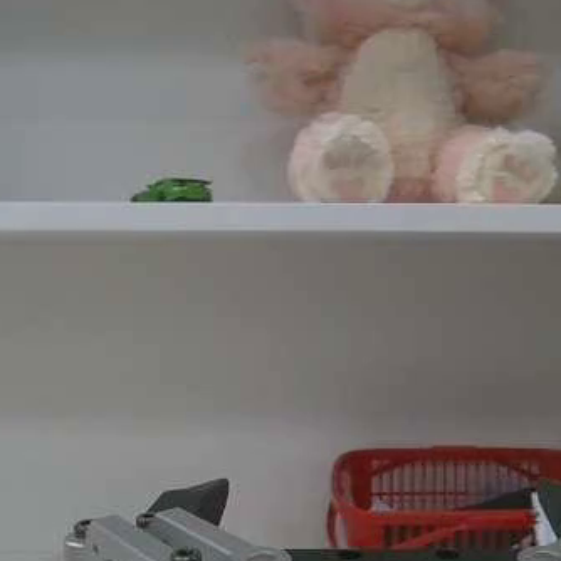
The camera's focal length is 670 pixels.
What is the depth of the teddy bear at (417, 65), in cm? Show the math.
True size ≈ 23.7 cm
Edges: (252, 65), (538, 65)
Size in pixels = 538 - 252 = 286 px
Distance from the camera = focal length * true size / size in pixels = 670 * 23.7 / 286 = 55.5 cm
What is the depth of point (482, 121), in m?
0.568
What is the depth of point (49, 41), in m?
0.642
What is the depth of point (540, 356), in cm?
68.8
